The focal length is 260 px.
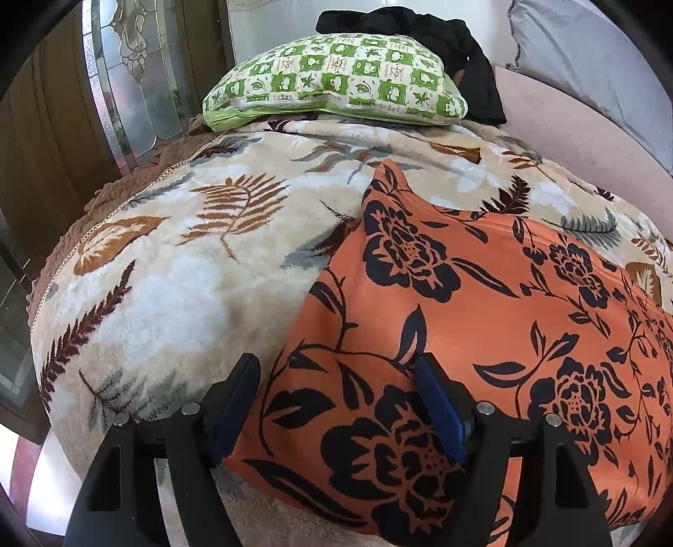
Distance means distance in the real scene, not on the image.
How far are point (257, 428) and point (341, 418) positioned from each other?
34 millimetres

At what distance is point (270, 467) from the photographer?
80mm

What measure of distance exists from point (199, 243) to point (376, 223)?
0.147 m

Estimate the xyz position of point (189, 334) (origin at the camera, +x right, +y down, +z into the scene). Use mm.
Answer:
(-94, 29, 146)

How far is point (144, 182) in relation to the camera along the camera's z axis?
1.083 feet

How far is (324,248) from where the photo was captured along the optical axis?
197mm

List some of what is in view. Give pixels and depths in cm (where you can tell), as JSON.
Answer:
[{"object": "glass door", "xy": [139, 75]}, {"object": "beige leaf-patterned blanket", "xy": [176, 269], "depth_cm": 18.0}, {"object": "green checked pillow", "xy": [336, 80], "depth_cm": 32.1}, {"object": "grey pillow", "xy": [589, 63]}]

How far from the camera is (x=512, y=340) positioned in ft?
0.386

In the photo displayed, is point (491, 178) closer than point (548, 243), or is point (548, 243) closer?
point (548, 243)

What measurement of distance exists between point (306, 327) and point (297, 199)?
169mm

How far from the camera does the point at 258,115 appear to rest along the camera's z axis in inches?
15.56

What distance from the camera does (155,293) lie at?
0.554 feet

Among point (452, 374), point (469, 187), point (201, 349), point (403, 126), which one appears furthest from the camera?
point (403, 126)

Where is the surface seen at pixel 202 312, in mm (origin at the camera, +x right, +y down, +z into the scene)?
(-88, 15, 155)

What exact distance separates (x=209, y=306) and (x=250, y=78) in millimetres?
435

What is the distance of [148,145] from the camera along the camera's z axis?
613 millimetres

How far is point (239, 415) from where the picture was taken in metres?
0.080

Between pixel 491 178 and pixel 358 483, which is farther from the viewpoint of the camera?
pixel 491 178
